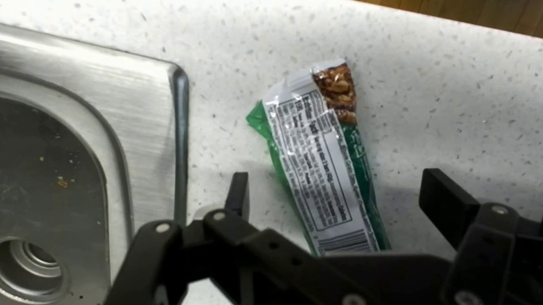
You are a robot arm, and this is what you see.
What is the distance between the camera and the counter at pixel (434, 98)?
Roughly 16.0 cm.
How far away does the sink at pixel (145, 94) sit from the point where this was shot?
About 16.4 cm.
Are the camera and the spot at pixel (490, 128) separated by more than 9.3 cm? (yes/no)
Yes
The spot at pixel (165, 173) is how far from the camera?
Estimated at 18.3 cm.
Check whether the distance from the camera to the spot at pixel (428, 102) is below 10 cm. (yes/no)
No
